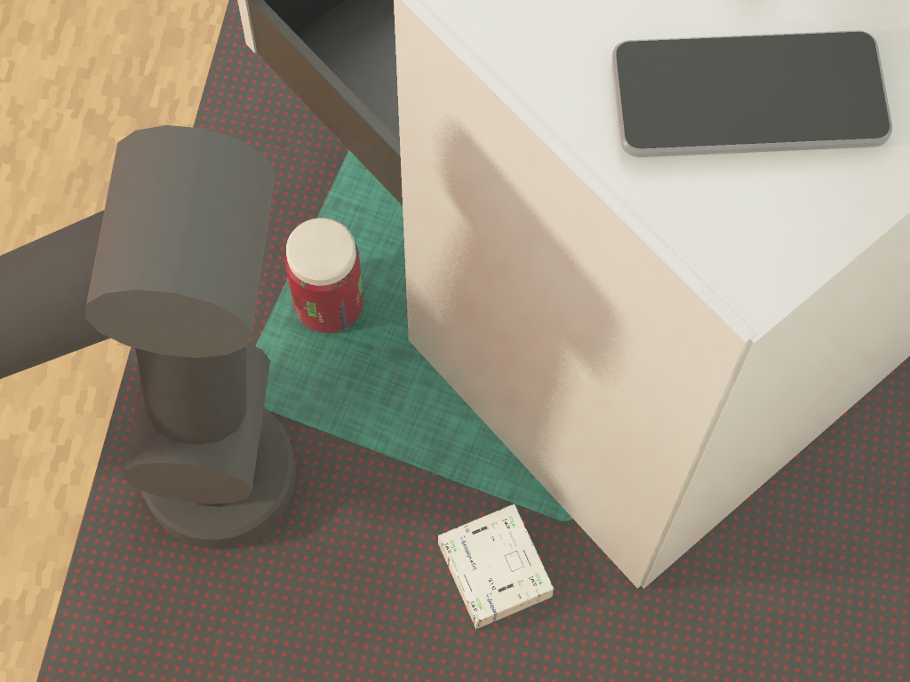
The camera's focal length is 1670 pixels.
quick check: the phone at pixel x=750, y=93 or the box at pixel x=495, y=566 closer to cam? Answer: The phone
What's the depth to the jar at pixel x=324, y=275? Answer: About 1.41 m
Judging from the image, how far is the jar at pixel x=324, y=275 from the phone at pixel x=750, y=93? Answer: About 0.52 m
